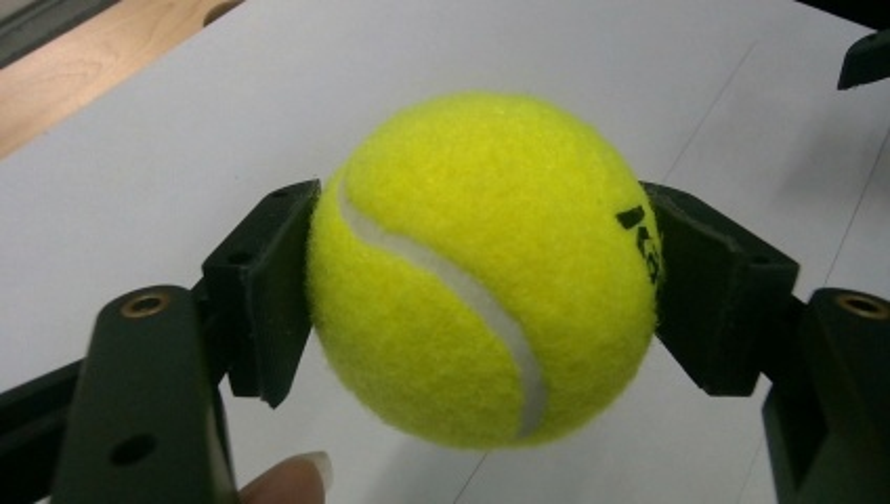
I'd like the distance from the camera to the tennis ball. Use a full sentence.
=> Looking through the camera, the tennis ball is about 0.072m away.
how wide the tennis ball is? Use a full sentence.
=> Edge to edge, the tennis ball spans 0.067m.
